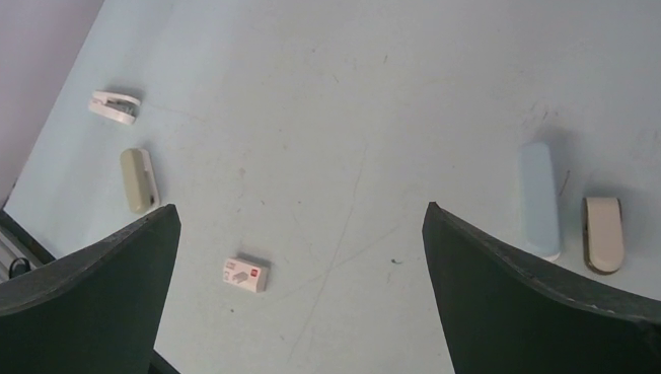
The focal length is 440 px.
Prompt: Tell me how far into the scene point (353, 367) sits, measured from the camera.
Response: It's about 46.9 cm away.

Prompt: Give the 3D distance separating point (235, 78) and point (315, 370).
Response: About 40.4 cm apart.

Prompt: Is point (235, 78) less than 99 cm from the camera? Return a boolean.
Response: True

